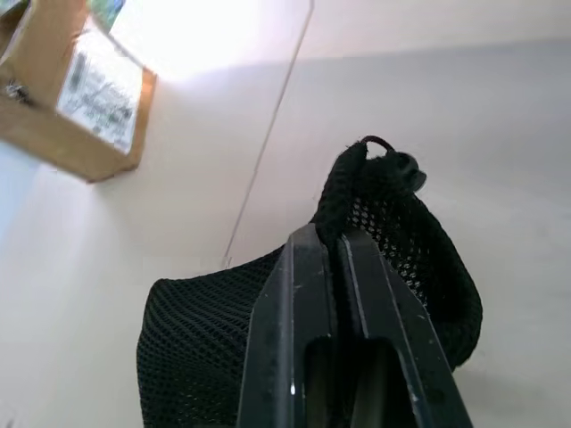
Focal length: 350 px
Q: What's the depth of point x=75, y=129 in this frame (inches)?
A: 11.2 inches, roughly.
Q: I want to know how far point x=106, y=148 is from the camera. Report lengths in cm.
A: I'd estimate 30.7 centimeters.
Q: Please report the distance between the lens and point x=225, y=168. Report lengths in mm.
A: Approximately 250 millimeters.
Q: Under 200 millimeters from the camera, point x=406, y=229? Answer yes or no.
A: Yes.
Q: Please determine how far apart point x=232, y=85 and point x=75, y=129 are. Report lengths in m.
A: Just about 0.134 meters.
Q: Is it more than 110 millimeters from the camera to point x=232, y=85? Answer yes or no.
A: Yes.
